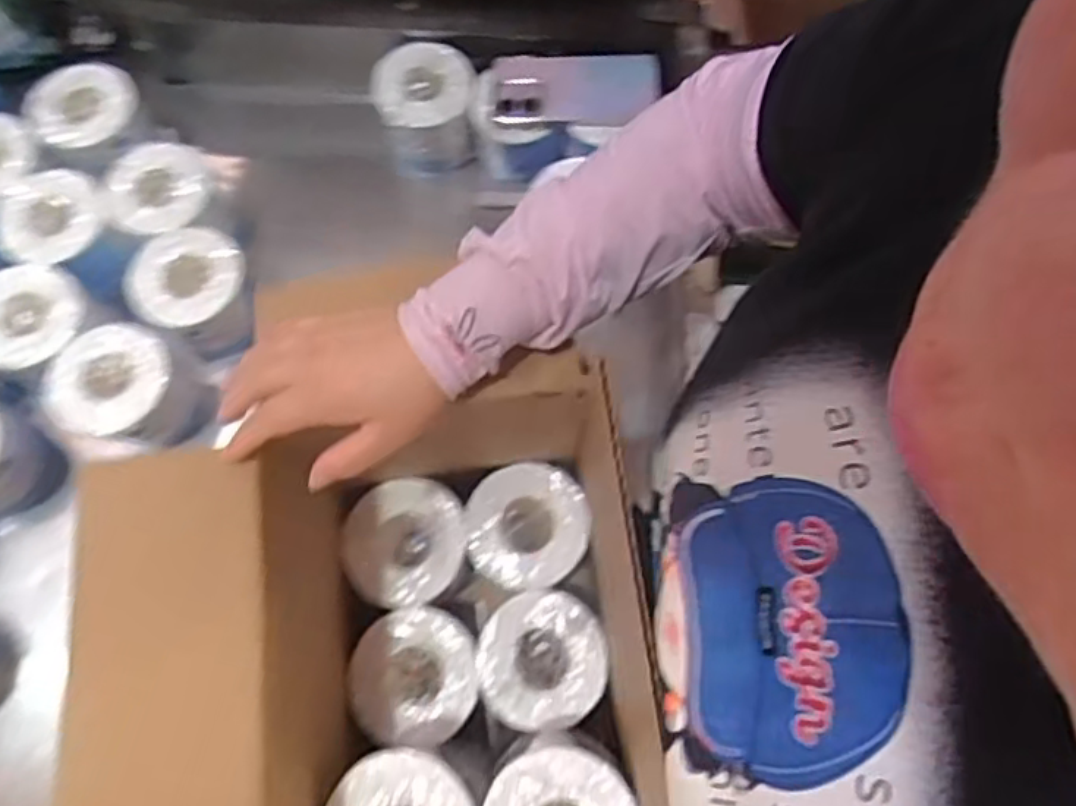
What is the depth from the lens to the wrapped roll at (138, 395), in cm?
79.0
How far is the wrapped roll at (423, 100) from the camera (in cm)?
91.4
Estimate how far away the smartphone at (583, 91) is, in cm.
85.6
